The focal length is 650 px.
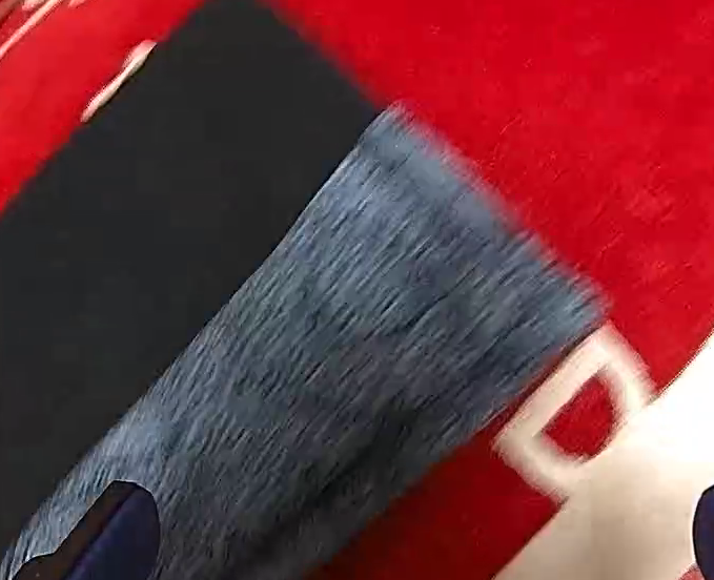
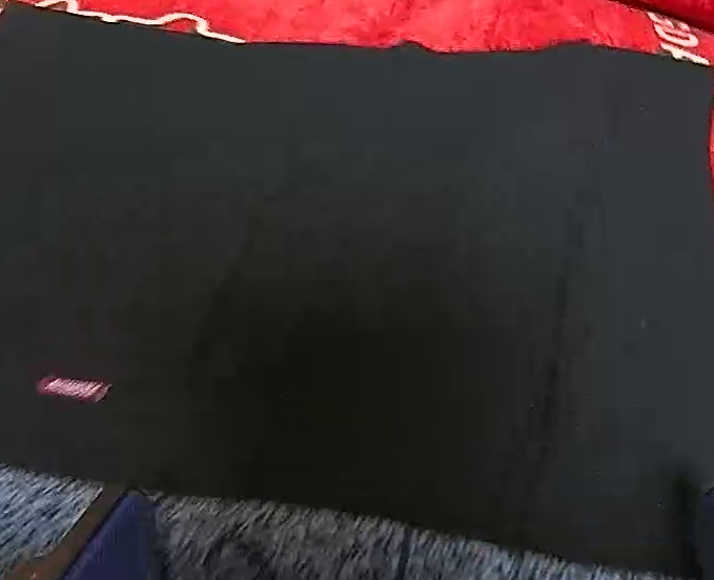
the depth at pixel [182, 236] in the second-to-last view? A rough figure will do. approx. 16 centimeters
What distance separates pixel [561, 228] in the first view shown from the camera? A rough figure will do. approx. 17 centimeters
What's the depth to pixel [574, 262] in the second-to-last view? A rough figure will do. approx. 17 centimeters
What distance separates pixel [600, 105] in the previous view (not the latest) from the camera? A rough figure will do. approx. 18 centimeters
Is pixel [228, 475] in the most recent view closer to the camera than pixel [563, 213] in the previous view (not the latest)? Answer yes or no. yes
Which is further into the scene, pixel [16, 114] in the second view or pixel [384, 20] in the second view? pixel [384, 20] in the second view
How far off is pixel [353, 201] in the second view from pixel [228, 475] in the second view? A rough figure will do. approx. 7 centimeters
